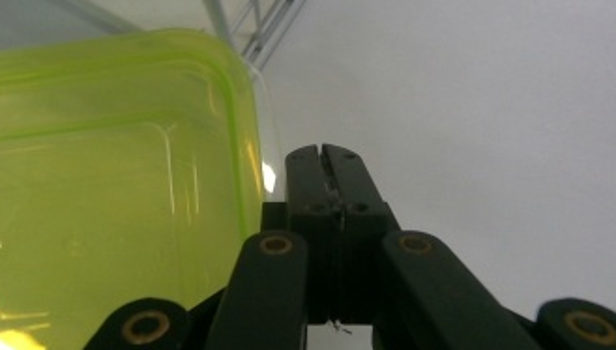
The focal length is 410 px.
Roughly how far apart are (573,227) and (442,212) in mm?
49

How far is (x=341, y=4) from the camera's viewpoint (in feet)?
0.551

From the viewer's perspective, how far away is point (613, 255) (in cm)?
15.6

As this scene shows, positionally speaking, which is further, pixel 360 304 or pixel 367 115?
pixel 367 115

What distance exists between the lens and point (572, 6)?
0.171m

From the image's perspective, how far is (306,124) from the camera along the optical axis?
159mm

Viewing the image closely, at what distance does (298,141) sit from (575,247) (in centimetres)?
11.0

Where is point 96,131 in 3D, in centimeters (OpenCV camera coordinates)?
(-8.4, -1.7, 15.5)

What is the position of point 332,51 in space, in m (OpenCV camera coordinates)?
(0.010, -0.050, 0.164)

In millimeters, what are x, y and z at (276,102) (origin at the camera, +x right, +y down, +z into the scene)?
(-13, -29, 160)

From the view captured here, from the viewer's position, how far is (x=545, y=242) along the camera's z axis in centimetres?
15.6

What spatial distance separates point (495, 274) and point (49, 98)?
0.185 m

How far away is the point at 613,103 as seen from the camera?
164 mm

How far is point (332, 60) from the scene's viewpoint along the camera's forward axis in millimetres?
164

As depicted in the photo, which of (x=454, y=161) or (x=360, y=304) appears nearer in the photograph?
(x=360, y=304)

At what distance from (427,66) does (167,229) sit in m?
0.119

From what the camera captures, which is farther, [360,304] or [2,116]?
[2,116]

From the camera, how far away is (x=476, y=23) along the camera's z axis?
168 millimetres

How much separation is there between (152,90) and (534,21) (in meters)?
0.157

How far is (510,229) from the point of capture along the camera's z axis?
15.6cm
